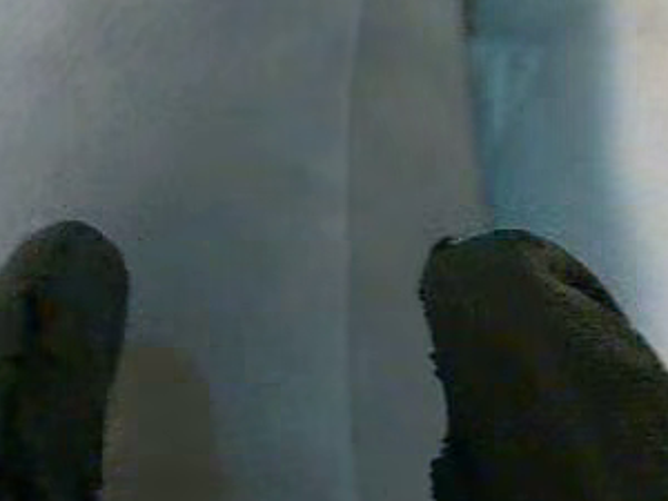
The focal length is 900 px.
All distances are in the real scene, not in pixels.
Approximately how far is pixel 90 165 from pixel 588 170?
112mm

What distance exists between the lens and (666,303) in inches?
7.21

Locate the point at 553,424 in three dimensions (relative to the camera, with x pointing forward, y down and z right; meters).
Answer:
(0.074, 0.013, 0.017)

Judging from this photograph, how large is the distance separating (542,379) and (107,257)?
4.6cm

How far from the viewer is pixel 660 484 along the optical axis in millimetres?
67

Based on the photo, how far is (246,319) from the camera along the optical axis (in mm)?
136

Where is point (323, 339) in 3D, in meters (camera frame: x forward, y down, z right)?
(0.140, 0.014, -0.002)

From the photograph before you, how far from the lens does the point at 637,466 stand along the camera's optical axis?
68 mm

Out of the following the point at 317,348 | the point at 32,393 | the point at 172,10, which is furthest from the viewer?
the point at 172,10

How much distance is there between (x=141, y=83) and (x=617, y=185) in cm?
10.4

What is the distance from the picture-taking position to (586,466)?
0.070 meters

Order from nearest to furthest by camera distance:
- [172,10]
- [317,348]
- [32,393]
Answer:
[32,393]
[317,348]
[172,10]

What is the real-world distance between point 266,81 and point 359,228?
3.4 centimetres

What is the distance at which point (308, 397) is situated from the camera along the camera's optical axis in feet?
0.428

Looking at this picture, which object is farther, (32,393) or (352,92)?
(352,92)

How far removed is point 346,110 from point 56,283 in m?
0.107

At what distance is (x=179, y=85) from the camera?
15.9cm

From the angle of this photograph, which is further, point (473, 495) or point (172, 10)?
point (172, 10)

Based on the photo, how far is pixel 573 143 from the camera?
20.9cm

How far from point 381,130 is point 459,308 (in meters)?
0.103

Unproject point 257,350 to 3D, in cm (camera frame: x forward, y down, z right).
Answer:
(13.3, 1.5, -1.2)

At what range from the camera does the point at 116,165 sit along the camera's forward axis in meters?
0.146

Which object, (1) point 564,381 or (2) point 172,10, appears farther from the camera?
(2) point 172,10
